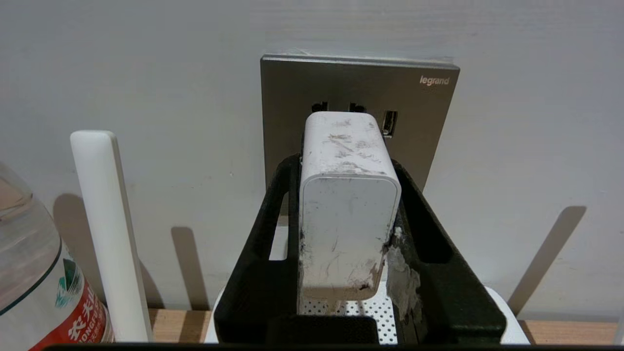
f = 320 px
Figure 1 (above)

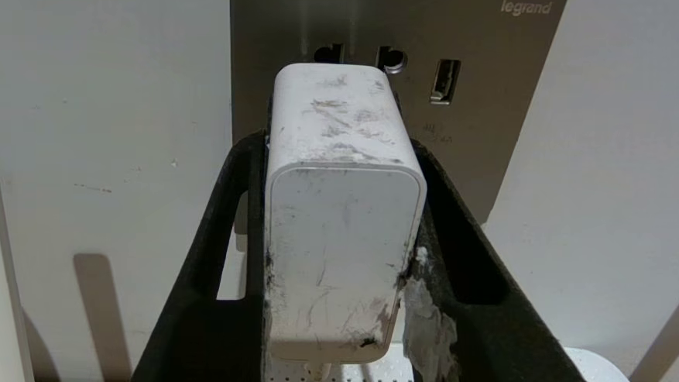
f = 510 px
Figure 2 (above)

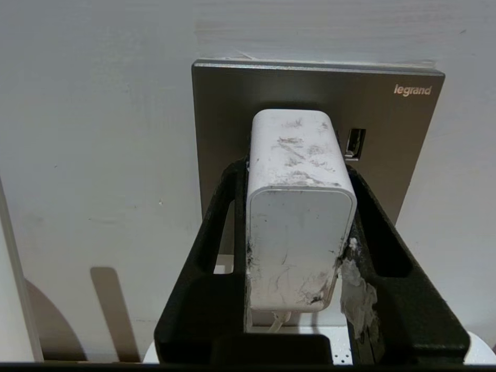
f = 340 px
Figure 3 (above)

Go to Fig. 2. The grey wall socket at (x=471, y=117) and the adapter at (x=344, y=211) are 69 millimetres apart.
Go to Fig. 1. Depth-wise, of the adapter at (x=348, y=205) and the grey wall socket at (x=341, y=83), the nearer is the adapter.
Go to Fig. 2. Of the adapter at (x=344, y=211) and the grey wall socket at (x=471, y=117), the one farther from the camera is the grey wall socket.
